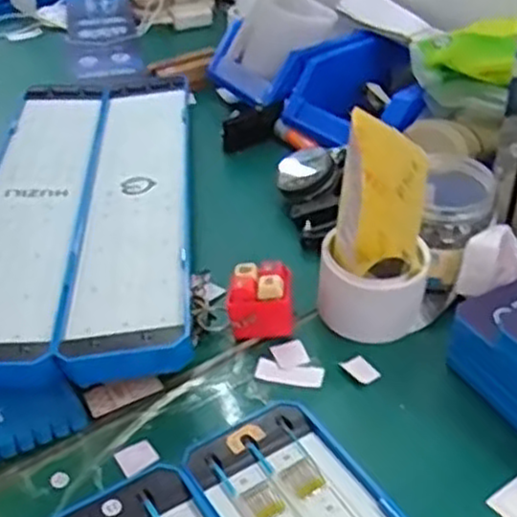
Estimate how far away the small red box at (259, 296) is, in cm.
56.1
